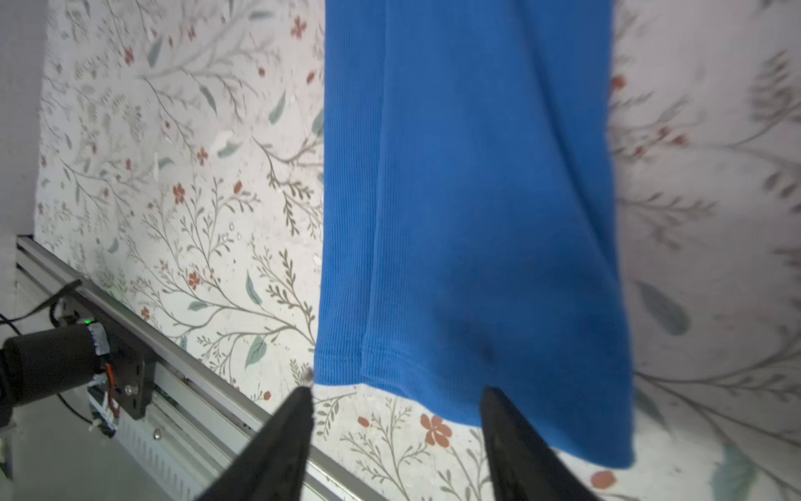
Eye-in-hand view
The along-axis distance from the fingertips to the blue cloth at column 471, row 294 works out to 5.1cm.
The left-right offset of the blue cloth with respect to the end effector is 3.8cm right.
In the gripper frame, the vertical correction needed to align with the blue cloth is 0.4cm up.
